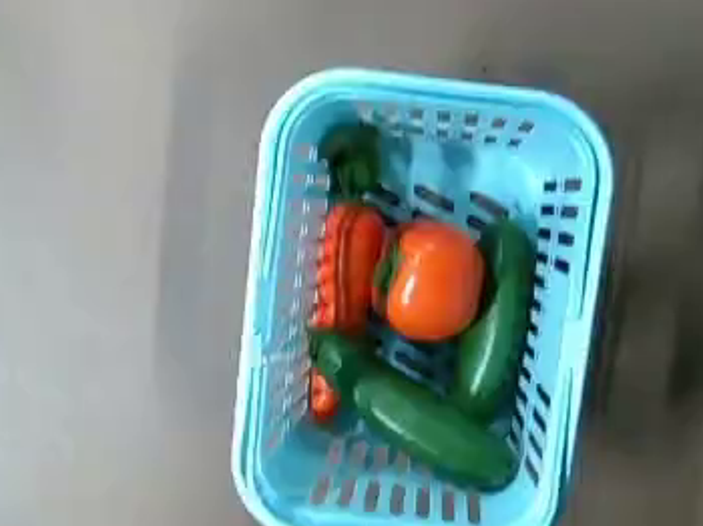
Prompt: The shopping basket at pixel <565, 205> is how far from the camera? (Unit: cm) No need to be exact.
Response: Approximately 49 centimetres.

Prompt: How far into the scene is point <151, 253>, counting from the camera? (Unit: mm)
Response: Approximately 614 millimetres.

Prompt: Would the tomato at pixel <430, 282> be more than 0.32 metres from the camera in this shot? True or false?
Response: True.

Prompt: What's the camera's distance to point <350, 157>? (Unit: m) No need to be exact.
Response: Approximately 0.56 metres.

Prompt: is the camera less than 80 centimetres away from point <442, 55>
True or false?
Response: True.

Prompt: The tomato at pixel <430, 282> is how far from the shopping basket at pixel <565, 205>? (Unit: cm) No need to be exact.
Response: Approximately 10 centimetres.

